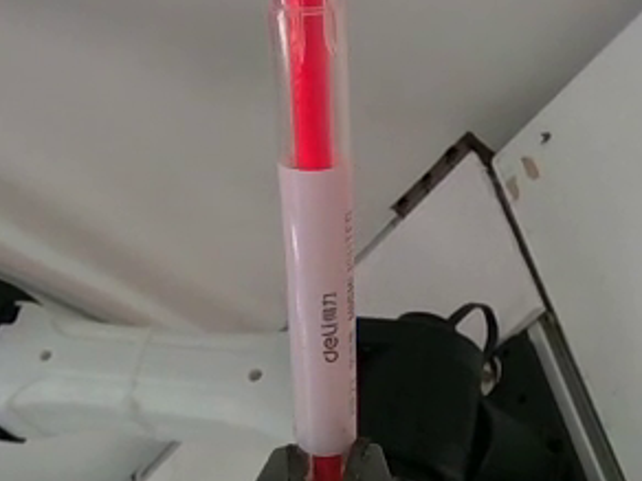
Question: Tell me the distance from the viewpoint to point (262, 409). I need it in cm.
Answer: about 40.9 cm

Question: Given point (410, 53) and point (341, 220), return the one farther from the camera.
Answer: point (410, 53)

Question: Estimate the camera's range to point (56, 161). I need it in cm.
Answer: about 70.5 cm

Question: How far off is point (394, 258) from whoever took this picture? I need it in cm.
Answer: about 72.3 cm

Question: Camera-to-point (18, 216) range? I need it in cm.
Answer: about 73.5 cm

